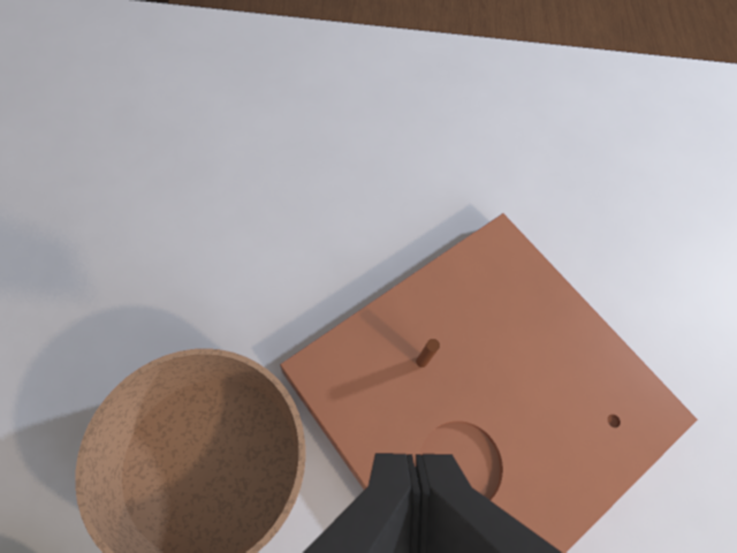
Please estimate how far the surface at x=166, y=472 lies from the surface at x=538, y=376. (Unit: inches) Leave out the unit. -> 7.9
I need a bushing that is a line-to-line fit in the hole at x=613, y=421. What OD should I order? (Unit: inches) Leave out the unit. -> 0.3
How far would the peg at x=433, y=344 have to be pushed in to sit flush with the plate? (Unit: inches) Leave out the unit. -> 1.2
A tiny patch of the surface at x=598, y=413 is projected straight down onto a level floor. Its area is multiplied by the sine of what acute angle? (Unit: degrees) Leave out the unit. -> 90
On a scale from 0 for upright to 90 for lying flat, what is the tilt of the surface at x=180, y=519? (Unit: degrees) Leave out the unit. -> 90
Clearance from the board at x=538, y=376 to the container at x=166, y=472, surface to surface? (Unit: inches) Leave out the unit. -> 0.3
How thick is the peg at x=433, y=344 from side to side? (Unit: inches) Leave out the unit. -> 0.3
